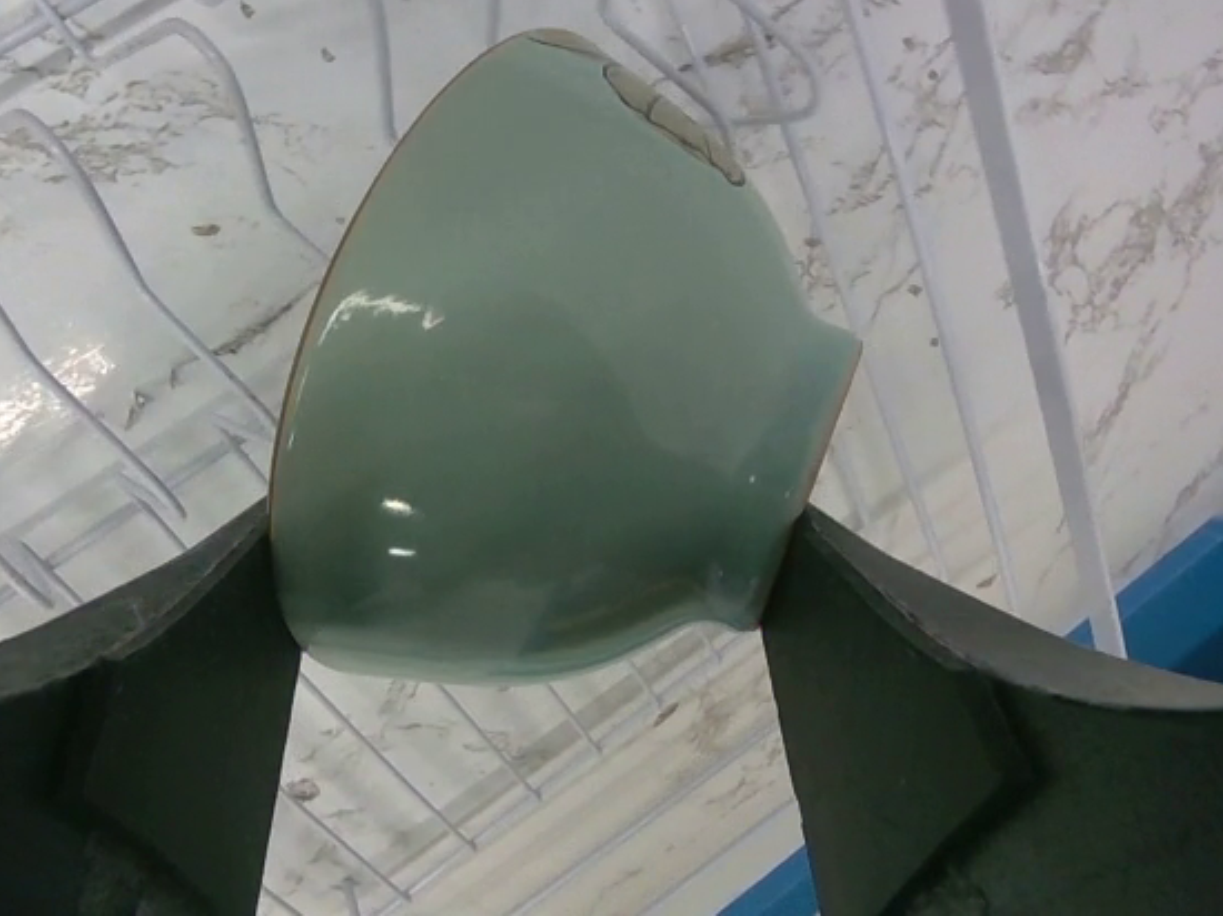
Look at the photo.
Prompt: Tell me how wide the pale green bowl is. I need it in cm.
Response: 7.4 cm.

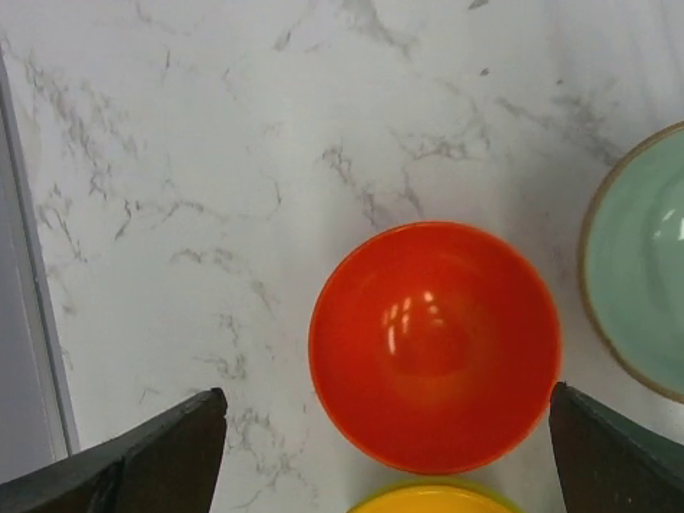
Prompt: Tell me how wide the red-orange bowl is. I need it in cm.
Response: 11.2 cm.

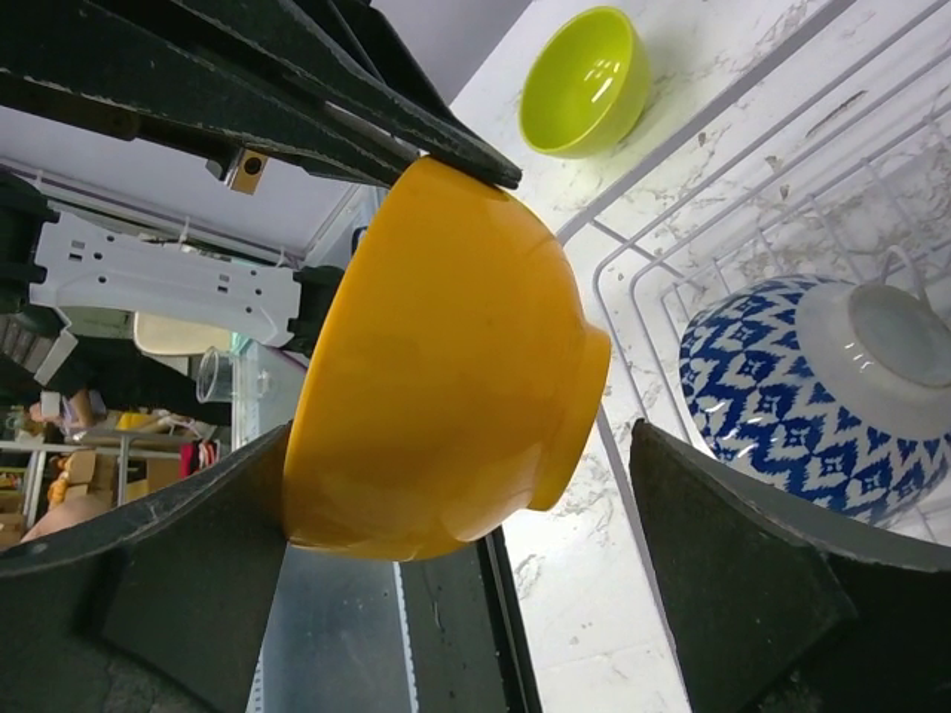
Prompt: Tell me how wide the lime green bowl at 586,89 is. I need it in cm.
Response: 10.9 cm.

